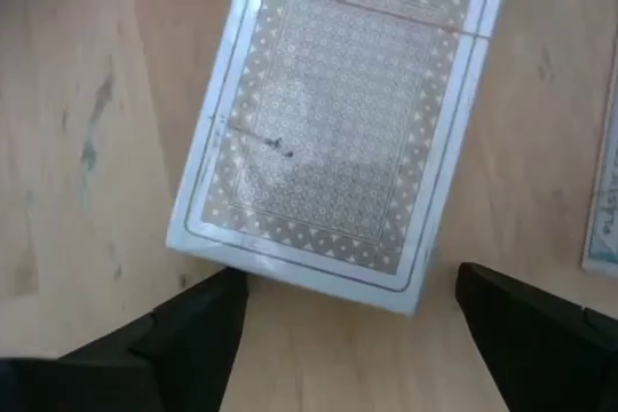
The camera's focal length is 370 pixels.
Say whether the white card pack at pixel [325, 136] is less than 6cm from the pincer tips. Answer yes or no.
yes

